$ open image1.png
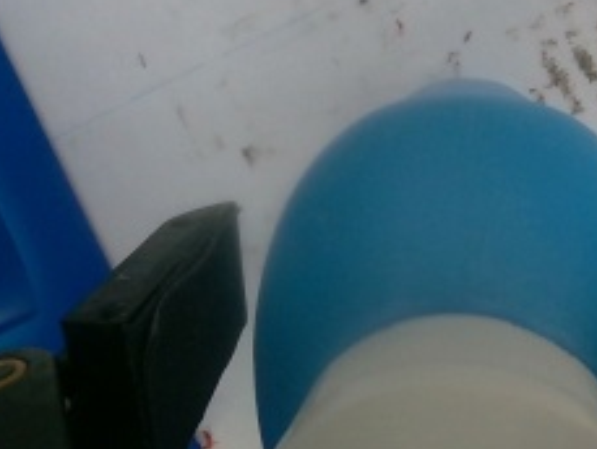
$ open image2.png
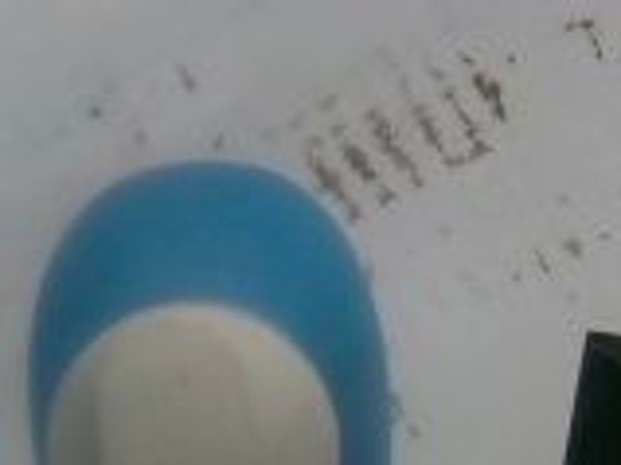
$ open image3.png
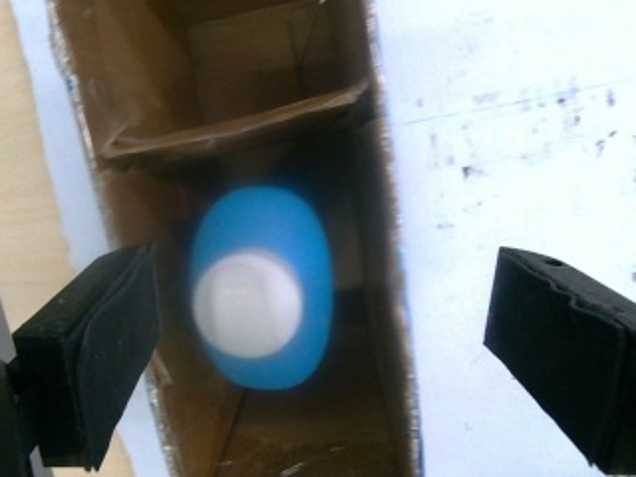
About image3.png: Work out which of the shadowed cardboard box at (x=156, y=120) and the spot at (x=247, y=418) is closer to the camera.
the shadowed cardboard box at (x=156, y=120)
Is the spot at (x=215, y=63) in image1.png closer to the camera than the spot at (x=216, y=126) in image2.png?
yes
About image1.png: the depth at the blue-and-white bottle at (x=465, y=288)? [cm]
6.8 cm
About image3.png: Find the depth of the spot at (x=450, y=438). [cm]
34.7 cm
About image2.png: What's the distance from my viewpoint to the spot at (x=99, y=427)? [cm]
8.5 cm
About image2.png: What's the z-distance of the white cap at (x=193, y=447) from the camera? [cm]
8.4 cm
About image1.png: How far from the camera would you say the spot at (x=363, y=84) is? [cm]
21.8 cm
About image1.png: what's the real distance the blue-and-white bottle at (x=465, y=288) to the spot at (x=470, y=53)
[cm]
16.1 cm
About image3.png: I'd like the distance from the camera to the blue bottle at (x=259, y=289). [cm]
12.9 cm
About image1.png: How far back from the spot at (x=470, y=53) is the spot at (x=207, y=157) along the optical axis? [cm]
3.9 cm
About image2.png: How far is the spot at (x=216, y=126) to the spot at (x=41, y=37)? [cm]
6.6 cm
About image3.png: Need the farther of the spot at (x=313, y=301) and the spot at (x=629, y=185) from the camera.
the spot at (x=629, y=185)
